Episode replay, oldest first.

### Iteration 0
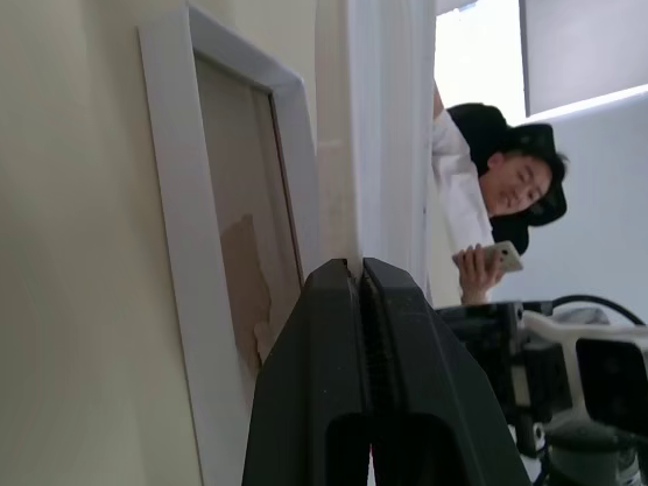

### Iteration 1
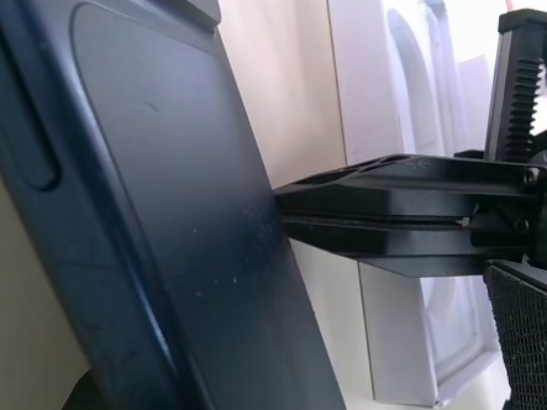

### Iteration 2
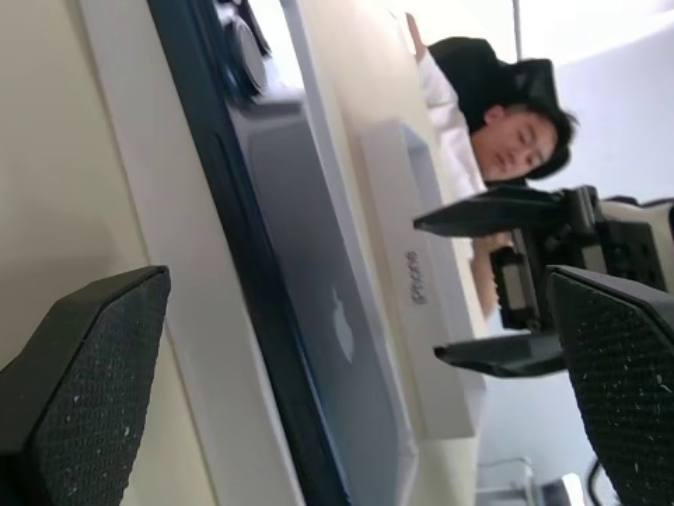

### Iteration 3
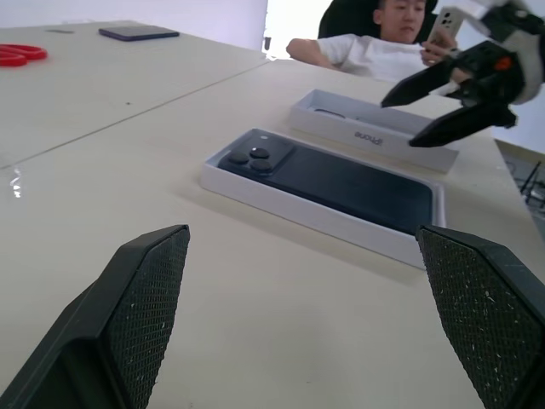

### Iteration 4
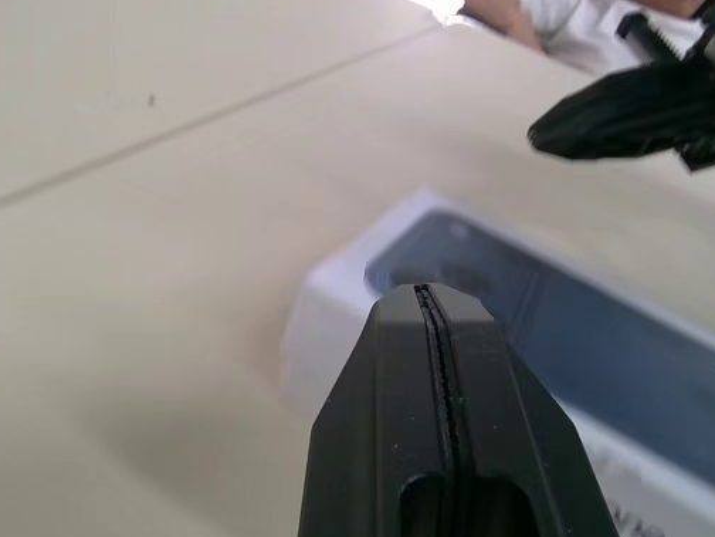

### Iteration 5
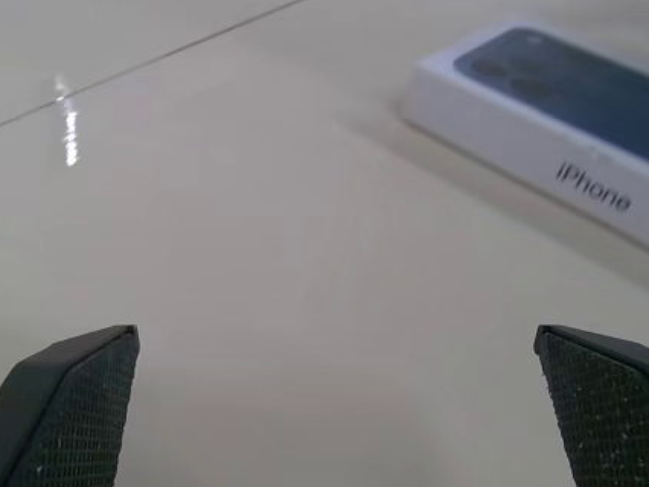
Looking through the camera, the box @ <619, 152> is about 9.0 in away.
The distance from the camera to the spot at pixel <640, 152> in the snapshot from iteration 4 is 8.9 in.
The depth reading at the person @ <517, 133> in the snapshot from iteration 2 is 42.0 in.
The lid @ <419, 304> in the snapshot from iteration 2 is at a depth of 14.1 in.
